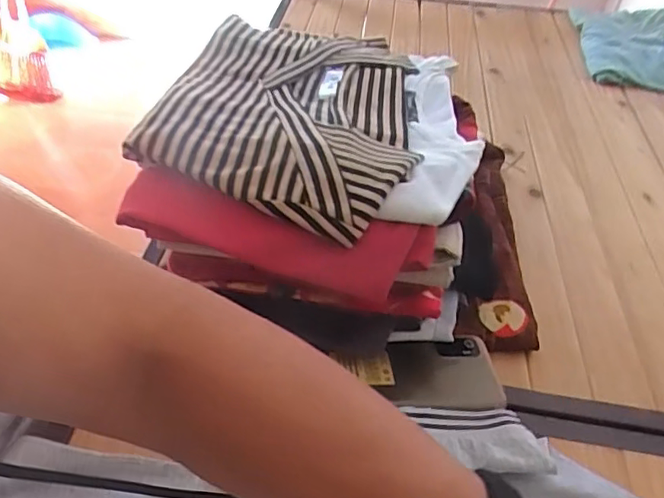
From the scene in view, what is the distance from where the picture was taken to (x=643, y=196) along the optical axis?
71.4cm

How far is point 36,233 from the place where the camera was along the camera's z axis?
0.22 metres

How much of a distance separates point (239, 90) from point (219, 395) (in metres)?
0.32

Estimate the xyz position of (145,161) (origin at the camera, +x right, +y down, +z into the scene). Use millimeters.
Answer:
(-132, -62, 400)

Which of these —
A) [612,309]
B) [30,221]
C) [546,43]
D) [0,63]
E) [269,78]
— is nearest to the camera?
[30,221]

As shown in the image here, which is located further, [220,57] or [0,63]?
[0,63]

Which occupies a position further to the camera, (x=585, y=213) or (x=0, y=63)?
(x=0, y=63)

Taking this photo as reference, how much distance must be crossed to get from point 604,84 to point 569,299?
1.747 feet

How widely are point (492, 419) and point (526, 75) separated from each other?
729 mm

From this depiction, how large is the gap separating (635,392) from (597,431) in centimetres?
5.9

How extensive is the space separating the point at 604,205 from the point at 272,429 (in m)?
0.58

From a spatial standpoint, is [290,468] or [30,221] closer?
[30,221]

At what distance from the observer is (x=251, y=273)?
41.6cm

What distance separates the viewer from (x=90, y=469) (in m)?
0.38

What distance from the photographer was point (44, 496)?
0.37 m

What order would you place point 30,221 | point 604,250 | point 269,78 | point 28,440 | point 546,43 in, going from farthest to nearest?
point 546,43 > point 604,250 > point 269,78 > point 28,440 > point 30,221

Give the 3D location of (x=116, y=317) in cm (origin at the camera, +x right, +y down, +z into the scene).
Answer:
(-8.7, 2.7, 22.4)

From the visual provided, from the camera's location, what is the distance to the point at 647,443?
457 millimetres

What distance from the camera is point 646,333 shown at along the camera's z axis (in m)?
0.55

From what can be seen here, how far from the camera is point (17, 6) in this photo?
1582 mm

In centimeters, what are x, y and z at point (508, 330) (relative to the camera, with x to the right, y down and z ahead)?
(15.1, 7.1, 50.7)

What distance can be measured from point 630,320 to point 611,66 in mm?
554

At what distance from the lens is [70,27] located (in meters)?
1.85
